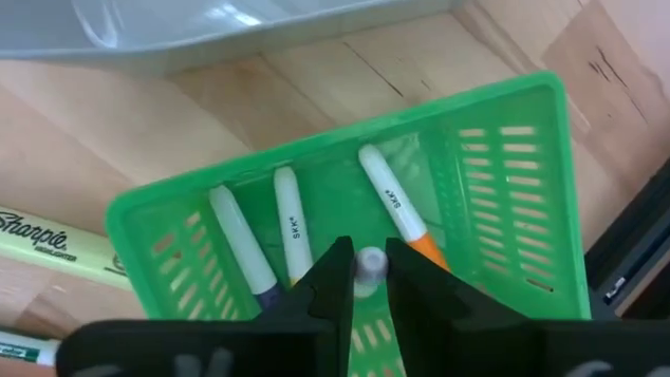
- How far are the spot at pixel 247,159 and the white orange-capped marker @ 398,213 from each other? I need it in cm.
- Around 8.2 centimetres.
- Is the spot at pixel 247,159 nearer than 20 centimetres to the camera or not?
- Yes.
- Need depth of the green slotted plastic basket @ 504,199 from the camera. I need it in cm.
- Around 15.1 centimetres.
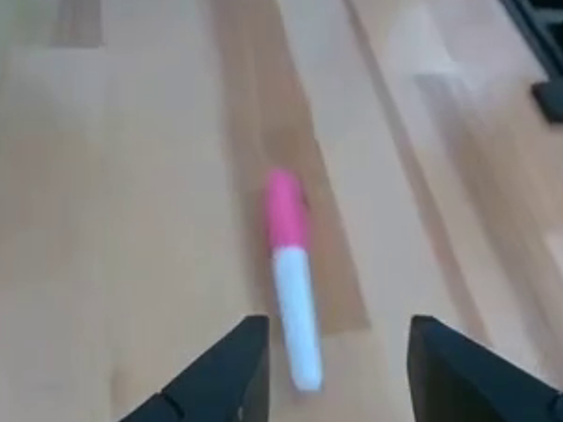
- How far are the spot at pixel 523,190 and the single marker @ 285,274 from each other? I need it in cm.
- Around 12.7 centimetres.
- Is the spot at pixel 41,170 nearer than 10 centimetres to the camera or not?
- No.
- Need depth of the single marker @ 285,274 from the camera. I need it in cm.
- Around 20.5 centimetres.
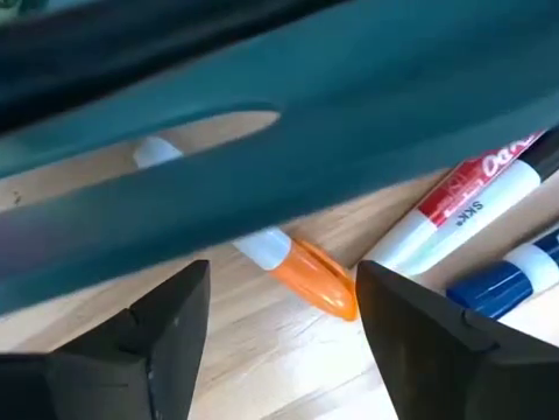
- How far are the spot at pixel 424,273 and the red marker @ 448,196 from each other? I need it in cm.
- Around 3.5 centimetres.
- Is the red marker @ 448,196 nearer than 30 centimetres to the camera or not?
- Yes.
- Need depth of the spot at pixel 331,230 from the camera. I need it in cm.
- Around 12.4 centimetres.
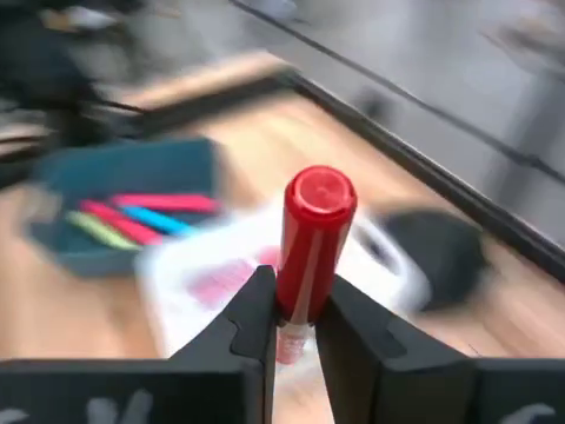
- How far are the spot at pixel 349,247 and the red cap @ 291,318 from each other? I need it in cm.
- Around 30.5 centimetres.
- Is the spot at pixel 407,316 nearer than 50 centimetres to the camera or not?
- Yes.
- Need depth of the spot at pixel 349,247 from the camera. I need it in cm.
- Around 38.7 centimetres.
